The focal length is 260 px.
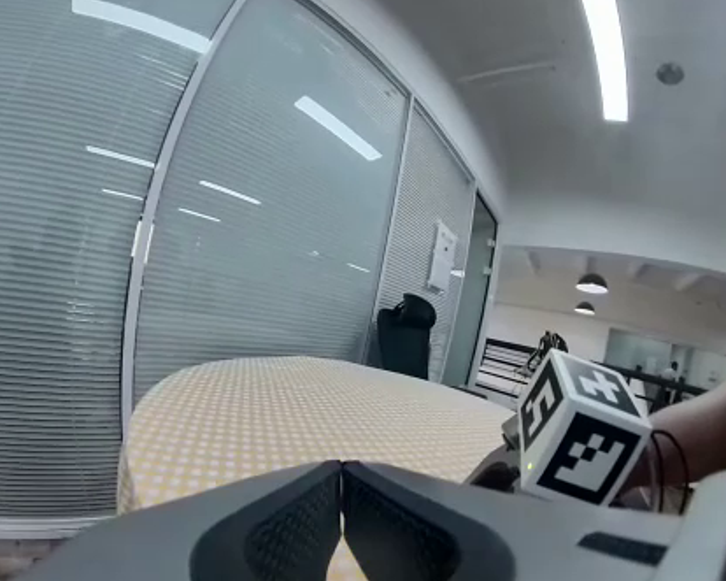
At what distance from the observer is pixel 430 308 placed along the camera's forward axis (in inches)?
59.15

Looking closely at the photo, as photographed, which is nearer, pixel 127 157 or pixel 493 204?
pixel 127 157

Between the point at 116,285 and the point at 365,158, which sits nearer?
the point at 116,285

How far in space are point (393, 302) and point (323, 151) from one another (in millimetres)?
873

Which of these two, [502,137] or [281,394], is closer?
[281,394]

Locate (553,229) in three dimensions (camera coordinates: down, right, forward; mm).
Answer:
(-729, 2104, 2684)

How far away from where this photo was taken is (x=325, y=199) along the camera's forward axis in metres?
1.118

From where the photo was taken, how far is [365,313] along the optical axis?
1373 millimetres

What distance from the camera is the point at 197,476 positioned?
0.209 metres

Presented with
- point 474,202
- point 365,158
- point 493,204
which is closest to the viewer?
point 365,158

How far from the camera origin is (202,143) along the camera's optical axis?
72.7 cm

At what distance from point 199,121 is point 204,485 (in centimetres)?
98.1

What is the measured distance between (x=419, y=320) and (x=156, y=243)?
4.080 feet

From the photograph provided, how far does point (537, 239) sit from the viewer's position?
2.762 m

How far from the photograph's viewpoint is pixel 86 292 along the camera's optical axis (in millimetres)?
503

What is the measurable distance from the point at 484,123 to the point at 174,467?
3323 mm

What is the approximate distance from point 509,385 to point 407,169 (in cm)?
255.2

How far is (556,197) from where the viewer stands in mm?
2722

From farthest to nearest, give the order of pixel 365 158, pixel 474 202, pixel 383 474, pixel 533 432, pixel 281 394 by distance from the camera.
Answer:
pixel 474 202 > pixel 365 158 > pixel 281 394 > pixel 533 432 > pixel 383 474

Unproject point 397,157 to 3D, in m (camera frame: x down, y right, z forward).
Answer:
(-0.753, 0.200, 1.459)

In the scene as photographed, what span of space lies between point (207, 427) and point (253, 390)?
20.1cm

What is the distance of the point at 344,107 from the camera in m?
1.150

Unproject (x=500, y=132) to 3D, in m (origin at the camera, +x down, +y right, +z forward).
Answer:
(-1.894, 1.638, 2.857)
